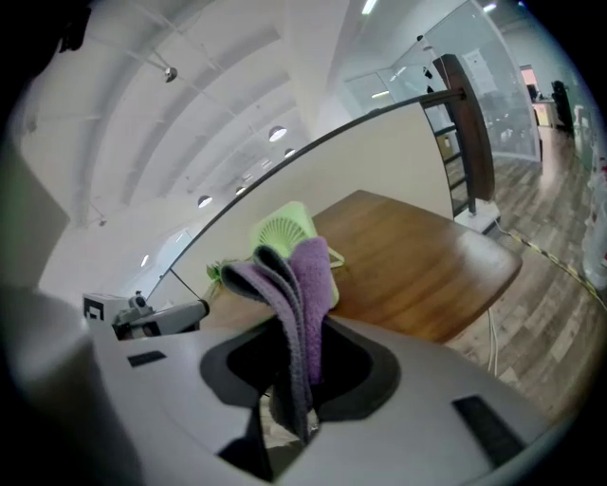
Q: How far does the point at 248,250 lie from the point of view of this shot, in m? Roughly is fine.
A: ~0.74 m
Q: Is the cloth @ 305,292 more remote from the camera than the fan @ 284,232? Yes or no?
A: no
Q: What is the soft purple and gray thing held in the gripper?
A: a folded cloth
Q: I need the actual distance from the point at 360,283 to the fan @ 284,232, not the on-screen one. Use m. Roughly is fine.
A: ~0.14 m
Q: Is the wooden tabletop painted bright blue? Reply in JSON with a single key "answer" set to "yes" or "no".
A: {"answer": "no"}
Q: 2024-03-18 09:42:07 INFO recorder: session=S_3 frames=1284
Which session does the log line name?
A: The log line names session S_3.
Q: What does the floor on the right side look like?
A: It has a wood-plank pattern in mixed brownish-gray tones.
